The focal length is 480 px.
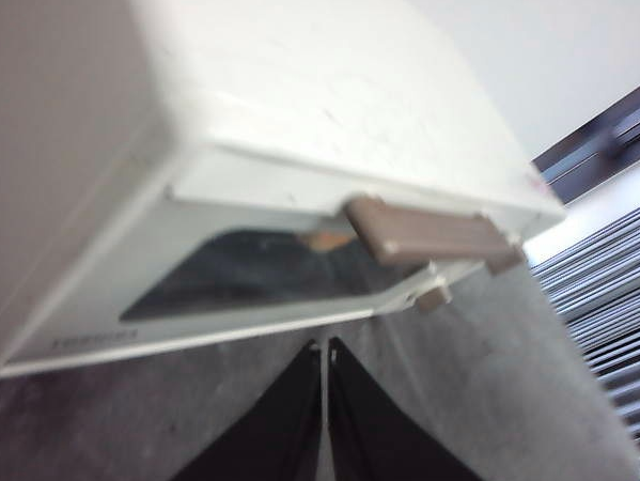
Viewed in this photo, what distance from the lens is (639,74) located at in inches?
34.32

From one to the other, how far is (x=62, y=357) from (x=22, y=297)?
7.2 cm

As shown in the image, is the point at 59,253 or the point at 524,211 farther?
the point at 524,211

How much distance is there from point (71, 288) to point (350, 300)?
0.240 meters

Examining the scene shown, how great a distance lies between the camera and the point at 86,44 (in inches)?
5.78

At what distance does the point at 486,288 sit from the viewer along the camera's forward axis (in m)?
0.762

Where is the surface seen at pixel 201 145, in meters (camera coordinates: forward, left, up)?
(0.125, 0.030, 0.024)

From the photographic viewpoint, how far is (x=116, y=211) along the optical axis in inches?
5.50

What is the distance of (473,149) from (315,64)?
0.143 meters

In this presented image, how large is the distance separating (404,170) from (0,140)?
15.9 cm

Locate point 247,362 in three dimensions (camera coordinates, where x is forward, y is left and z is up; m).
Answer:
(0.356, 0.053, -0.090)

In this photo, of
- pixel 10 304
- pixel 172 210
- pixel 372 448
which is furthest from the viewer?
pixel 10 304

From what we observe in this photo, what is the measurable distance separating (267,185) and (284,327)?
0.233 m

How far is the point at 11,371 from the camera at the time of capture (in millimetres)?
220

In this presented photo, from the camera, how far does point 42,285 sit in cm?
16.7

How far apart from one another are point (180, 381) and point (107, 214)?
198 millimetres

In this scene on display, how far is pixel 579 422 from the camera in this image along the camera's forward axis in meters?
0.723

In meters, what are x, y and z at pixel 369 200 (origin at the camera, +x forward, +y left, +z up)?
(0.191, -0.019, 0.016)

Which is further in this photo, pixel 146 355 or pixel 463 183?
pixel 146 355

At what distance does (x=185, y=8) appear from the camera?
0.139 metres

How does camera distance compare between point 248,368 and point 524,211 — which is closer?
point 524,211

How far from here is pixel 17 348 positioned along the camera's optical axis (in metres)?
0.203

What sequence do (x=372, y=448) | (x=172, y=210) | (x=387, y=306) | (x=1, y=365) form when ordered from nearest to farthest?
(x=372, y=448) < (x=172, y=210) < (x=1, y=365) < (x=387, y=306)
